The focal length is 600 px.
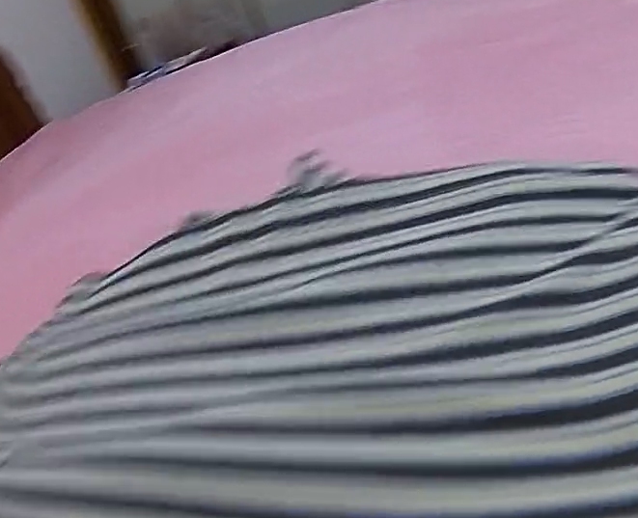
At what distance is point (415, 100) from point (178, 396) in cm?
37.0

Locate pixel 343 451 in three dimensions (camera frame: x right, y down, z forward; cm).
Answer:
(0.8, 7.1, 20.9)

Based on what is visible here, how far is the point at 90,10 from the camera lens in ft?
7.38

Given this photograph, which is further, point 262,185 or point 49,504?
point 262,185

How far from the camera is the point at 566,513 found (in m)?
0.15

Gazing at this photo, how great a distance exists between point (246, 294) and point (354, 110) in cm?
31.8

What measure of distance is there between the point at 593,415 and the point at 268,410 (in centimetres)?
12.9

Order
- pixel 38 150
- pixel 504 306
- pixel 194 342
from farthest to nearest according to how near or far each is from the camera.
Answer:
pixel 38 150
pixel 194 342
pixel 504 306

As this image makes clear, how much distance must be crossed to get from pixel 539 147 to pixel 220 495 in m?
0.28

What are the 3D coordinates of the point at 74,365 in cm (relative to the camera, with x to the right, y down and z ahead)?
(-16.2, 5.9, 36.0)

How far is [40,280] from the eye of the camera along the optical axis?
601 millimetres

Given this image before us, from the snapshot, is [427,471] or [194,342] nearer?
[427,471]

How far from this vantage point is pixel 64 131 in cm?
163.2

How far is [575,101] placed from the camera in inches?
16.25

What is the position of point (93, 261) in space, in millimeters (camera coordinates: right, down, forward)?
(-222, -8, 553)

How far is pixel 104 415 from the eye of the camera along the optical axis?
0.987ft

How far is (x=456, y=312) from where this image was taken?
238mm

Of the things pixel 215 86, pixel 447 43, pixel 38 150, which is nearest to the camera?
pixel 447 43

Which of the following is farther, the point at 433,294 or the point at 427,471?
the point at 433,294

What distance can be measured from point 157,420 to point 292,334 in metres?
0.08

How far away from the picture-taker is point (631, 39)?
52.1 centimetres

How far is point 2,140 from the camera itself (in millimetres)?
1729

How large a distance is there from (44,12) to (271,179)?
213.4cm
